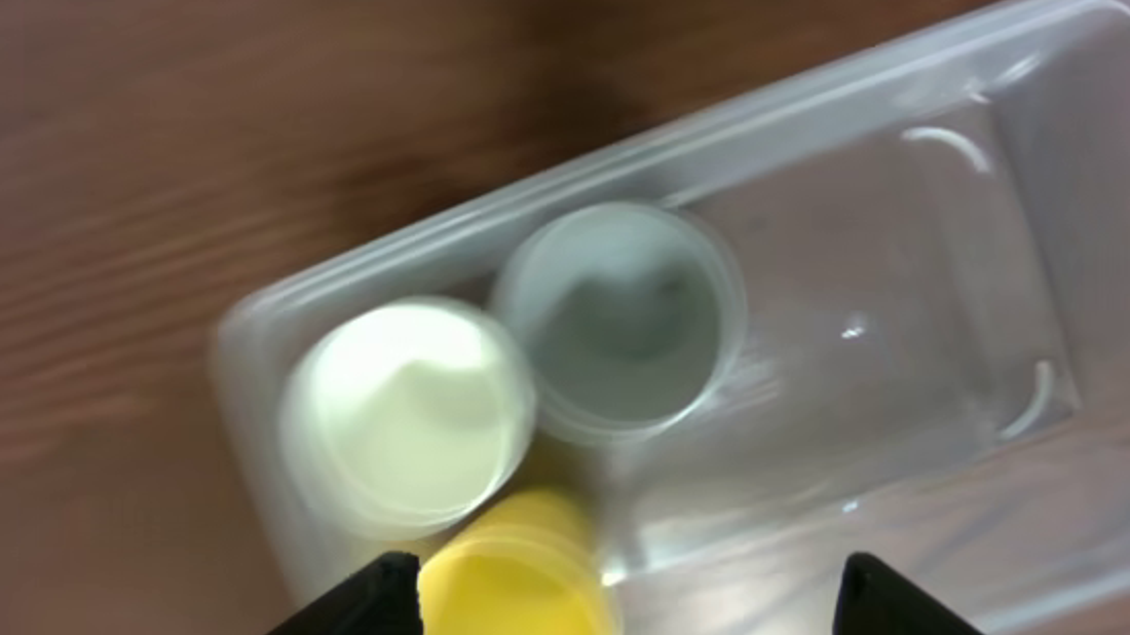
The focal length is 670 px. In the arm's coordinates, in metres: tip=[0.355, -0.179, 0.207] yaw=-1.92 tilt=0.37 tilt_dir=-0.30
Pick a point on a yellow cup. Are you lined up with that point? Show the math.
Yellow cup: at (518, 609)
Going straight down, the gripper lands at: (621, 422)
Gap right in the picture ≈ -0.034 m
Gap up in the picture ≈ -0.067 m
Picture right, in the arm's axes = (cos(yaw), sin(yaw)) = (cos(-1.92), sin(-1.92)) = (-0.342, -0.940)
Picture up, in the arm's axes = (-sin(yaw), cos(yaw)) = (0.940, -0.342)
Move = gap right × picture right + gap up × picture up = -0.034 × (-0.342, -0.940) + (-0.067) × (0.940, -0.342) = (-0.051, 0.055) m
New position = tip + move = (0.355, -0.179) + (-0.051, 0.055) = (0.304, -0.124) m
Length of the move = √((-0.051)² + 0.055²) = 0.075 m
Lined up (within 0.02 m)? 0.075 ≥ 0.02, so no
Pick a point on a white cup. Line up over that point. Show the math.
White cup: at (619, 292)
Going straight down, the gripper lands at: (621, 422)
Gap right in the picture ≈ -0.001 m
Gap up in the picture ≈ 0.042 m
Picture right, in the arm's axes = (cos(yaw), sin(yaw)) = (cos(-1.92), sin(-1.92)) = (-0.342, -0.940)
Picture up, in the arm's axes = (-sin(yaw), cos(yaw)) = (0.940, -0.342)
Move = gap right × picture right + gap up × picture up = -0.001 × (-0.342, -0.940) + 0.042 × (0.940, -0.342) = (0.040, -0.013) m
New position = tip + move = (0.355, -0.179) + (0.040, -0.013) = (0.395, -0.192) m
Length of the move = √(0.040² + (-0.013)²) = 0.042 m
Lined up before the move (within 0.02 m)? 0.042 ≥ 0.02, so no
